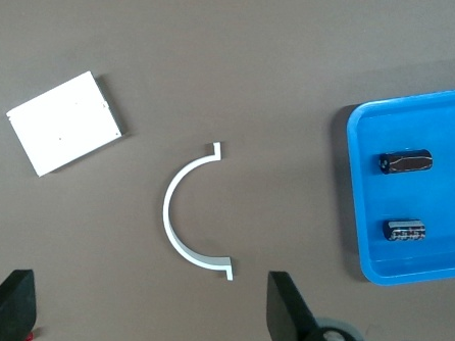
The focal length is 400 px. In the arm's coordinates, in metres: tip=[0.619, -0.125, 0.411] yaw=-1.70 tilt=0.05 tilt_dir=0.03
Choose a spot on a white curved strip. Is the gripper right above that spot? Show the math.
White curved strip: at (220, 263)
Going straight down, the gripper lands at: (171, 175)
Gap right in the image ≈ 0.068 m
Gap up in the image ≈ -0.128 m
Image right, in the arm's axes = (cos(yaw), sin(yaw)) = (cos(-1.70), sin(-1.70)) = (-0.129, -0.992)
Image up, in the arm's axes = (-sin(yaw), cos(yaw)) = (0.992, -0.129)
Move = gap right · image right + gap up · image up = 0.068 · (-0.129, -0.992) + (-0.128) · (0.992, -0.129) = (-0.136, -0.051) m
Target = tip + move = (0.619, -0.125) + (-0.136, -0.051) = (0.483, -0.176) m
Distance to move = √((-0.136)² + (-0.051)²) = 0.145 m
Lined up (within 0.02 m)? 0.145 ≥ 0.02, so no
